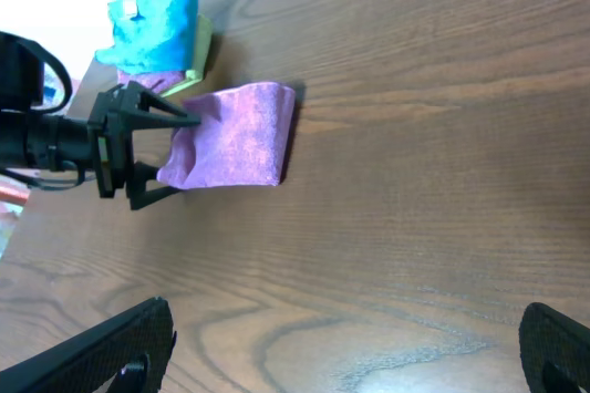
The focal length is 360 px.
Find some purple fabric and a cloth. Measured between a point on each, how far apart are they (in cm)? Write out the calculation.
Purple fabric: at (227, 153), depth ≈ 38.8 cm
Cloth: at (153, 22), depth ≈ 53.3 cm
Offset across the image ≈ 26.7 cm
Depth offset = 53.3 - 38.8 = 14.5 cm
Total distance = √(offset across the image² + depth offset²) = √(26.7² + 14.5²) = 30.4 cm
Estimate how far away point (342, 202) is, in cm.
32.8
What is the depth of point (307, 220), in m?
0.34
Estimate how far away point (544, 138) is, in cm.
25.3
